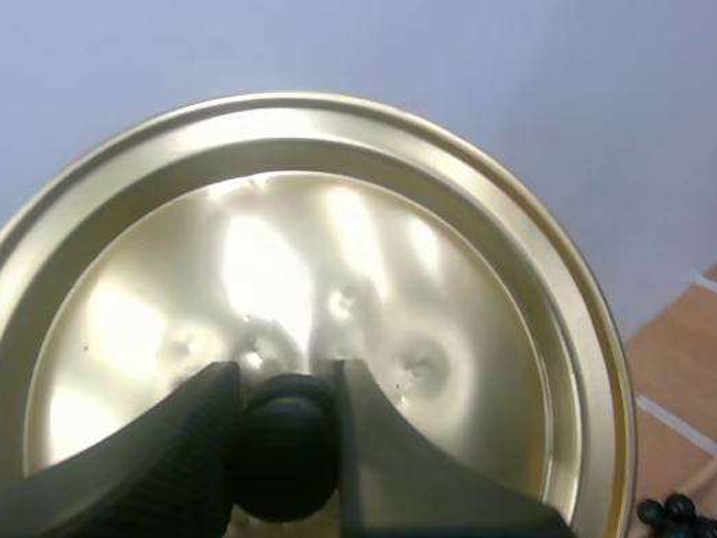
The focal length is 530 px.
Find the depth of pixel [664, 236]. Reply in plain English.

About 0.551 m from the camera.

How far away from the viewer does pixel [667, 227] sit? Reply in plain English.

Estimated at 0.547 m.

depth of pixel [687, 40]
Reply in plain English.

I'd estimate 0.461 m.

